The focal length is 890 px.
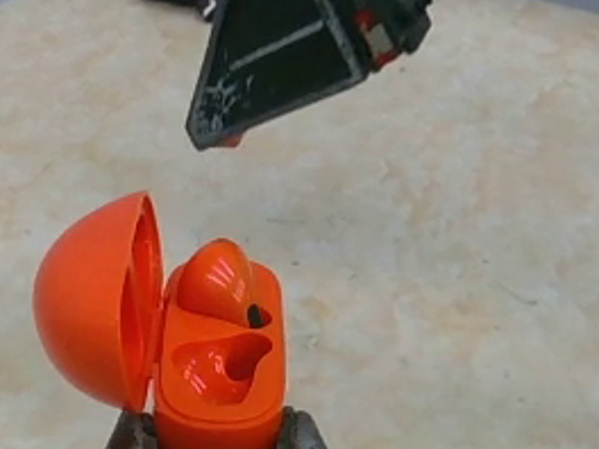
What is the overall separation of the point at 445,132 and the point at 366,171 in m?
0.074

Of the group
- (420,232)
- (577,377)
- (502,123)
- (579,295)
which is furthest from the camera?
(502,123)

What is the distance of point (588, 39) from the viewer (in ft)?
2.419

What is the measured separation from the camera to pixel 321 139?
62.1 cm

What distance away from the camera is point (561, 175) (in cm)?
59.3

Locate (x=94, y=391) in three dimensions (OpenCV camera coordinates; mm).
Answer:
(-30, 24, 127)

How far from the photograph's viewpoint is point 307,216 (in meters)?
0.554

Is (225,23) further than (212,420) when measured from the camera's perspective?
Yes

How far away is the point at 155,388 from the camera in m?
0.129

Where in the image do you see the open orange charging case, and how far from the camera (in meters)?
(164, 370), 0.131 meters

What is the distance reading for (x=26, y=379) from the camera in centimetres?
44.3

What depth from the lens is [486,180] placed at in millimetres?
589

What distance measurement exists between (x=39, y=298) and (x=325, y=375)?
334 mm

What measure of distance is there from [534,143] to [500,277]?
0.463ft

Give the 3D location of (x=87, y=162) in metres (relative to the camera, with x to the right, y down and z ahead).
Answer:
(-0.143, -0.041, 0.593)

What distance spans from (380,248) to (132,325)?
0.409 m

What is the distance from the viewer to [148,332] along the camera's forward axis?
13.9 centimetres
